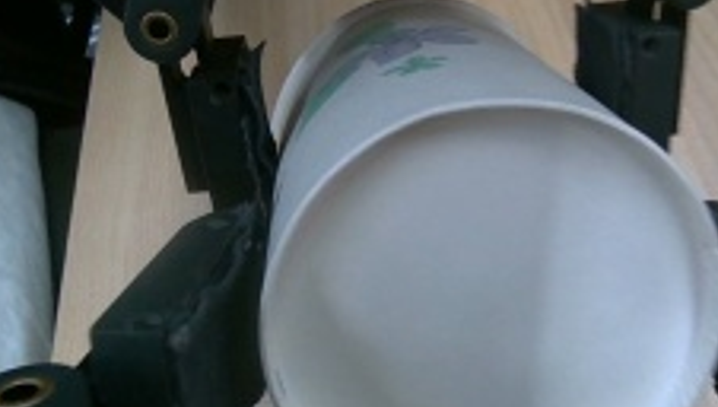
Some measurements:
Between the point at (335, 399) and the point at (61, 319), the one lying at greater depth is the point at (61, 319).
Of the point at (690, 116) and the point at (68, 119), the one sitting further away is the point at (68, 119).
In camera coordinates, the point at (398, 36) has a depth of 99 mm.
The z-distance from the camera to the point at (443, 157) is 69 mm.
